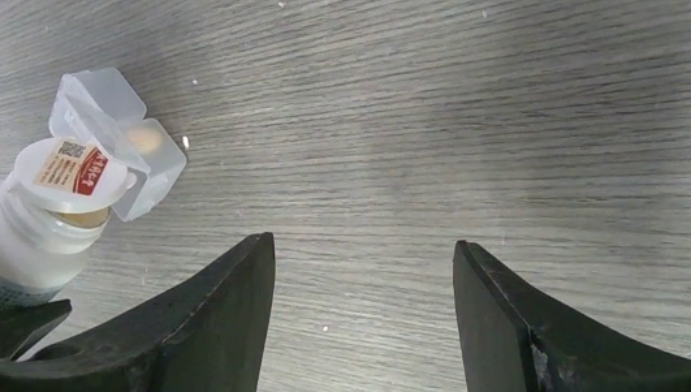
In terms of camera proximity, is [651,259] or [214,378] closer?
[214,378]

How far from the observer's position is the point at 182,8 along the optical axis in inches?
8.30

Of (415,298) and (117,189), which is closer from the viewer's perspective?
(415,298)

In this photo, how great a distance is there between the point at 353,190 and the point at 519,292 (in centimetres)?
10.1

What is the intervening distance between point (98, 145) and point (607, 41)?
18.9 cm

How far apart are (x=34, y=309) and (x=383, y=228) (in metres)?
0.147

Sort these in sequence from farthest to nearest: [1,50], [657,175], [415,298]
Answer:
[1,50] > [415,298] > [657,175]

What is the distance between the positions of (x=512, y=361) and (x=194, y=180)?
189mm

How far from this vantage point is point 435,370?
0.206 meters

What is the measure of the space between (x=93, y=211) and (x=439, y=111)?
0.451 feet

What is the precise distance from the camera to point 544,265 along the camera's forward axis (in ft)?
0.539

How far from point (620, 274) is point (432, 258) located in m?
0.059

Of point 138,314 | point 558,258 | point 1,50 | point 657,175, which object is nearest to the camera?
point 138,314

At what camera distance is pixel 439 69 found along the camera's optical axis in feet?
0.527

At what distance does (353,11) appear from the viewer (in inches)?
6.68

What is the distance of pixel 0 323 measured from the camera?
215mm

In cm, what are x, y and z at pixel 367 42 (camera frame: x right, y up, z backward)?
(0.7, 4.7, -17.1)

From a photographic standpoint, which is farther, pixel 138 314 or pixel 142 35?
pixel 142 35

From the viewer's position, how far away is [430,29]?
15.8 cm

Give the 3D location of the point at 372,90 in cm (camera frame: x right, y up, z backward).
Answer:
(0.9, 3.3, -17.6)

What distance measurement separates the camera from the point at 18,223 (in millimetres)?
212

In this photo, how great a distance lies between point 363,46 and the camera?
0.565ft

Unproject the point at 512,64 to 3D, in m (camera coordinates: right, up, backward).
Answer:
(0.045, 0.035, -0.148)
